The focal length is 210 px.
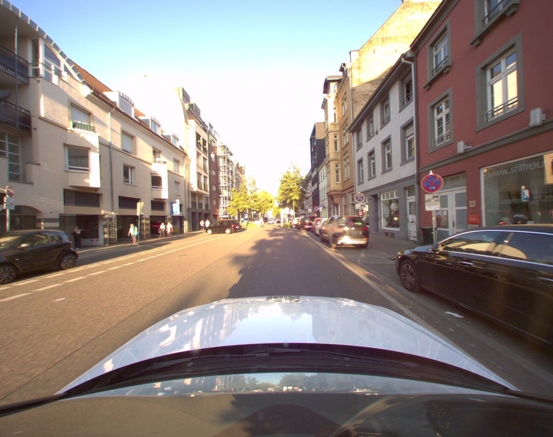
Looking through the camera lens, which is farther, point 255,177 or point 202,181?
point 255,177

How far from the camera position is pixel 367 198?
17324 mm

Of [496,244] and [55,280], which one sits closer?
[496,244]

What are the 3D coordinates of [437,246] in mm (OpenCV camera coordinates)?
(2749, 509, 3624)

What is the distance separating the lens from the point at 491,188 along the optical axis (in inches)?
286

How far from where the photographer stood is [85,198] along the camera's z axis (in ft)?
51.0

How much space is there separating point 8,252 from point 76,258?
2.15 meters

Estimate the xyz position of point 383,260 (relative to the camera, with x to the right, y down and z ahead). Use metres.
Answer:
(3.75, 1.54, 7.49)

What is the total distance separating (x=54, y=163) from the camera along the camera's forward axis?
39.1 ft

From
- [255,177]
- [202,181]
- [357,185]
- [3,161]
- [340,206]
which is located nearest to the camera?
[3,161]

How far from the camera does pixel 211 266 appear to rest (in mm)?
6881

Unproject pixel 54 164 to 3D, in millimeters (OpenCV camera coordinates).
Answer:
(-12987, -2988, 11898)

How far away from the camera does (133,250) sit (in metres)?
13.0

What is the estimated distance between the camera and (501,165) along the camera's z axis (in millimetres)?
6558

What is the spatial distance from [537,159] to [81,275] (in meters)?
14.9

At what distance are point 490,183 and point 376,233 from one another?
28.6 feet

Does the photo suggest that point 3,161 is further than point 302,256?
Yes

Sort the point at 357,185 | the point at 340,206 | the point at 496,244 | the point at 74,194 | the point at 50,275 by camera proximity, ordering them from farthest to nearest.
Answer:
1. the point at 340,206
2. the point at 357,185
3. the point at 74,194
4. the point at 50,275
5. the point at 496,244

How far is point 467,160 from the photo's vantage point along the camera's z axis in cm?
771

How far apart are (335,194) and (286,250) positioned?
16155 millimetres

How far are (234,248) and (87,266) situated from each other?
6162 millimetres

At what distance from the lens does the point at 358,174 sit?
61.9ft

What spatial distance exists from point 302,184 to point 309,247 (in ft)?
82.2
